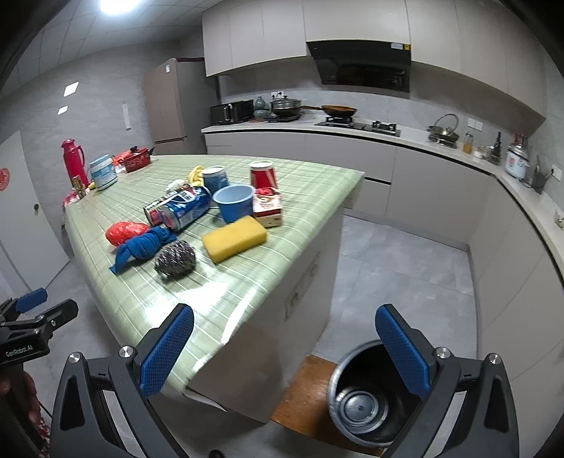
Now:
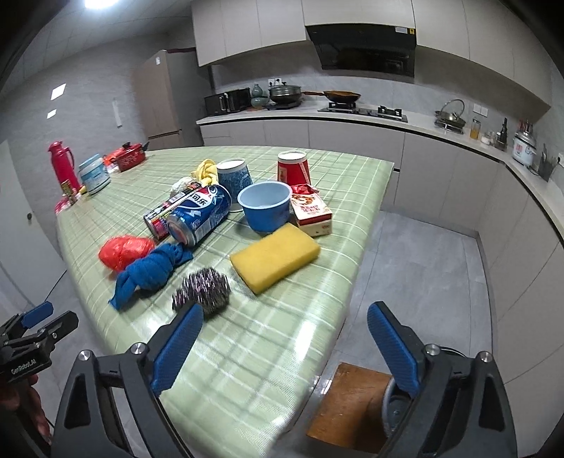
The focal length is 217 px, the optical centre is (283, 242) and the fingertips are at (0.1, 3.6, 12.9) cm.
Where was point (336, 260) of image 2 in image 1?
[279, 243]
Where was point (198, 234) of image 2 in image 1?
[182, 221]
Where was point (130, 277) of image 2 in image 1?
[128, 248]
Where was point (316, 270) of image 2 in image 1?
[262, 249]
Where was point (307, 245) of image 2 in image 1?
[256, 230]
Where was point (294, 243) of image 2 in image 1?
[247, 228]
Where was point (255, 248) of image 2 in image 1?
[219, 231]
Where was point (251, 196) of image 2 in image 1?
[223, 195]
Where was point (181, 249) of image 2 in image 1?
[168, 232]
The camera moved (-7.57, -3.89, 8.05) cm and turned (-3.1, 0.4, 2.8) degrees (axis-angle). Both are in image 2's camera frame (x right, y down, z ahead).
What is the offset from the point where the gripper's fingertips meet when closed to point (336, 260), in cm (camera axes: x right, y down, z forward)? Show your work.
Match in image 1: (279, 243)
Lens distortion: small
With the camera's turn undone = (279, 243) rotated by (3.1, -0.4, -2.8) degrees = (277, 231)
Disparity in x = 277 − 336 = -59 px
Pixels from centre = 277 − 283 = -6 px
Depth = (focal length × move right − pixels from centre × move ahead) ÷ disparity = (217 × (-7.57) − (-6) × 8.05) ÷ (-59) = (-1642.69 − (-48.3)) ÷ (-59) = -1594.39 ÷ (-59) = 27.0 cm
Right of the camera = (x − centre x) × depth ÷ focal length = (336 − 283) × 27.0 ÷ 217 = 6.6 cm
Down from the camera = (y − centre y) × depth ÷ focal length = (260 − 242) × 27.0 ÷ 217 = 2.2 cm
From the fingertips = (right, down, depth) − fingertips = (6.6, 2.2, 27.0) − (0.1, 3.6, 12.9) = (6.5, -1.4, 14.1) cm
Between the fingers? no
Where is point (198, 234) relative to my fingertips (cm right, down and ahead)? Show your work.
Match in image 1: (182, 221)
Lens distortion: too large to triangulate
Estimated depth ≈ 30.1 cm
Right of the camera ≈ -12.5 cm
Down from the camera ≈ -1.2 cm
From the fingertips = (right, down, depth) − fingertips = (-12.5, -1.2, 30.1) − (0.1, 3.6, 12.9) = (-12.6, -4.8, 17.2) cm
Between the fingers? no
